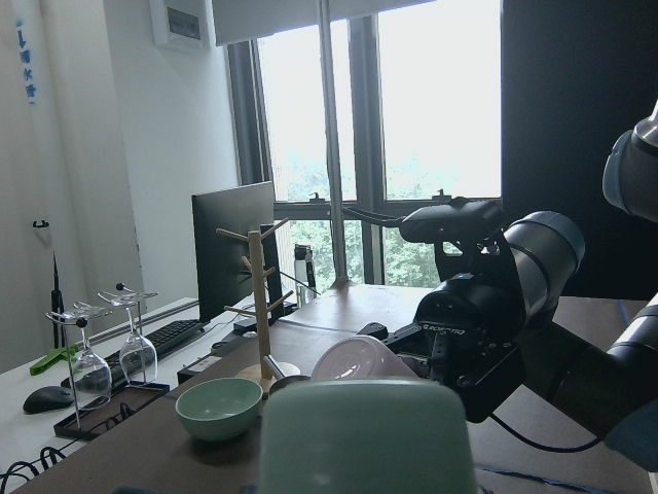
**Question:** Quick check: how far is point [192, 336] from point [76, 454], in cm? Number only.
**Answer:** 74.8

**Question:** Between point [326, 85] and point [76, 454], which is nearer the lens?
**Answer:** point [76, 454]

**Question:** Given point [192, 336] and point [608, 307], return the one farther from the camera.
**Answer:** point [192, 336]

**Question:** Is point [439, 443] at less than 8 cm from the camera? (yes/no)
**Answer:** No.

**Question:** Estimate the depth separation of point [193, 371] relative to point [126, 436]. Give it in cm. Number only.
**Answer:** 30.8

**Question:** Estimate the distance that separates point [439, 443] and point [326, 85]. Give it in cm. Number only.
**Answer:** 146.2

